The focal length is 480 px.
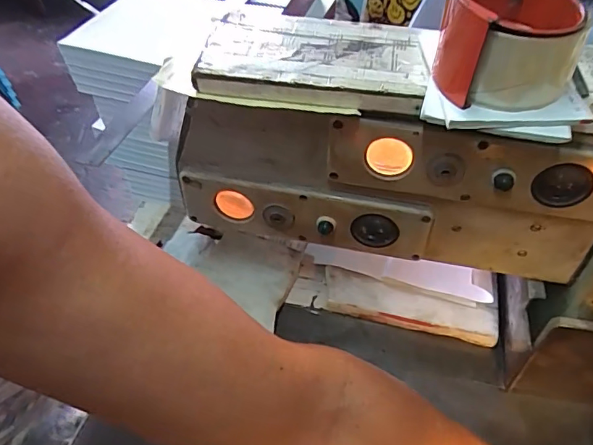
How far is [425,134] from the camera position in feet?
1.170

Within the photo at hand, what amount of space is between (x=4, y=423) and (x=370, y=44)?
4.473 feet

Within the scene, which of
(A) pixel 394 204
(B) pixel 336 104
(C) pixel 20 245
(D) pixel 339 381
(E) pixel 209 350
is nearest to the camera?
(C) pixel 20 245

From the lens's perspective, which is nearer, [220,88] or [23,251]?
[23,251]

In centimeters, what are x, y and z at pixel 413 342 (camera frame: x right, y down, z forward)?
(12.8, 13.1, 52.3)

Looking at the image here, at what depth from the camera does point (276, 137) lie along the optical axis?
1.324ft

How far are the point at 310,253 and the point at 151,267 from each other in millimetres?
380

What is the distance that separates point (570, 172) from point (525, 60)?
0.113 m

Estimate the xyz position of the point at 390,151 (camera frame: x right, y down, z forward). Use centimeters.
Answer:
(7.4, -5.6, 37.7)

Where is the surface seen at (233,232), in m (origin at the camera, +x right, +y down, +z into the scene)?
(-0.076, 0.012, 0.599)

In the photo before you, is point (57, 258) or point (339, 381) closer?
point (57, 258)

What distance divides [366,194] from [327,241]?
0.230 feet

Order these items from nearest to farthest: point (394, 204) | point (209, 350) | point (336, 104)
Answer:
1. point (209, 350)
2. point (336, 104)
3. point (394, 204)

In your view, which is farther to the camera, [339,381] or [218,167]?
[218,167]

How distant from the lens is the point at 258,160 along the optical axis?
0.430 meters

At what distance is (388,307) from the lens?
21.12 inches

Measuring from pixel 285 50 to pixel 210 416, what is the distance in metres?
0.265

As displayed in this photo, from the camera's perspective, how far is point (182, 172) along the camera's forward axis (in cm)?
44.9

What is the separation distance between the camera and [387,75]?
348mm

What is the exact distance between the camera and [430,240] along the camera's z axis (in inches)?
17.69

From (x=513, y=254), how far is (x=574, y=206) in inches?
3.22

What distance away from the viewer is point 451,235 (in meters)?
0.442

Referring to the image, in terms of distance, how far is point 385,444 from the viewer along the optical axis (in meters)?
0.282
